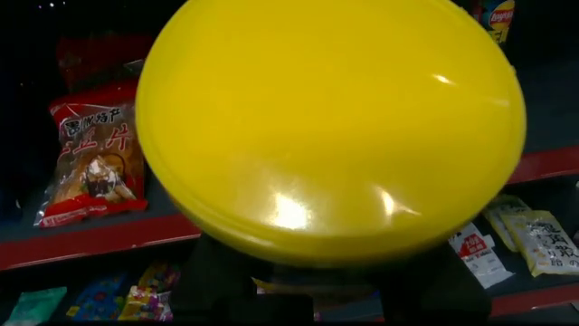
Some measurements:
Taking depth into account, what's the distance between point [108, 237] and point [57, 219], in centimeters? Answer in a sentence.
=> The distance of point [108, 237] from point [57, 219] is about 10.3 cm.
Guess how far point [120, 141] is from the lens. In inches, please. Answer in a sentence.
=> The distance from the camera to point [120, 141] is 19.5 in.
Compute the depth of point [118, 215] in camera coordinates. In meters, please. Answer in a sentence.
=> From the viewpoint of this photo, point [118, 215] is 0.464 m away.
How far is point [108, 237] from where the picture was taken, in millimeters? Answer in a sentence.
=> Point [108, 237] sits 452 mm from the camera.
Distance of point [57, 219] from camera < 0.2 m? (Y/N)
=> N
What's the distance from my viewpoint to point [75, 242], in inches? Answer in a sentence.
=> Relative to the camera, point [75, 242] sits at a depth of 18.0 in.
